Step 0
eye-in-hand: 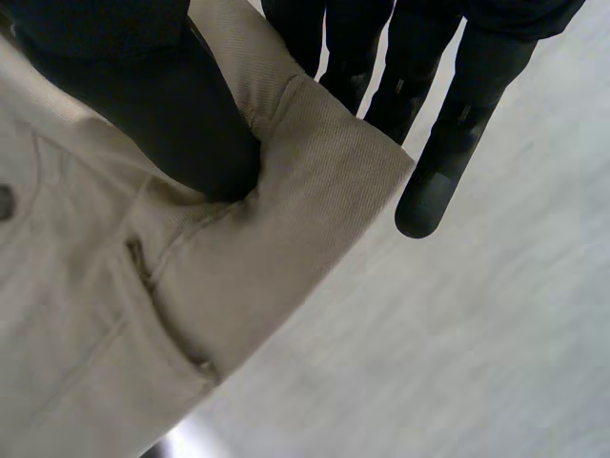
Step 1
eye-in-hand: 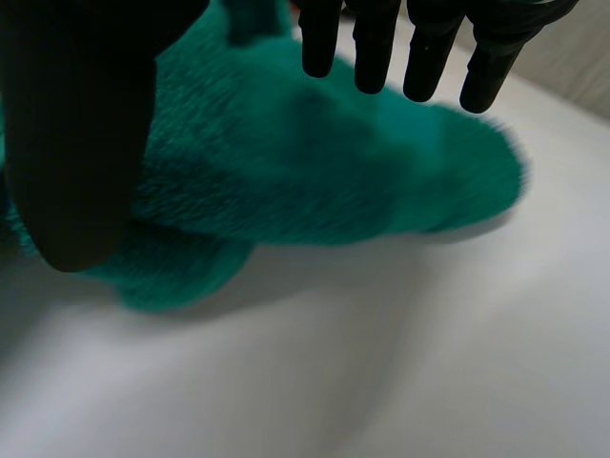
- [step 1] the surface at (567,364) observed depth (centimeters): 15.6
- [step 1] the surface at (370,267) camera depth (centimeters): 17.1
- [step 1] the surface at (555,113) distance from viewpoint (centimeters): 45.8
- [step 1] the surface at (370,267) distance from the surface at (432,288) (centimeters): 2.9
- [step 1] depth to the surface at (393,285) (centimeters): 16.6
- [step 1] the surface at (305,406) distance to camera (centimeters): 12.1
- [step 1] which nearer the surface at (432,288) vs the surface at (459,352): surface at (459,352)
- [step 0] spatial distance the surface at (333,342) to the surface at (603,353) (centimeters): 36.2
